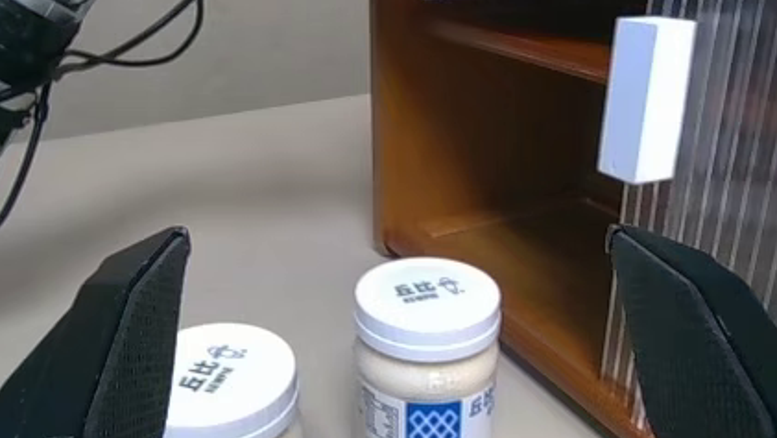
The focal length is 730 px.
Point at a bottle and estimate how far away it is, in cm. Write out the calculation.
Position in the image: (427, 311)
Edge pixels: (358, 389), (493, 389)
Size in the image = 493 - 358 = 135 px
Real size ~ 5.0 cm
Depth = focal length * real size / size in the image = 730 * 5.0 / 135 = 27.0 cm
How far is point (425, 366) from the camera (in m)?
0.257
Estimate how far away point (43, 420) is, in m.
0.068
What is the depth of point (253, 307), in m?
0.432
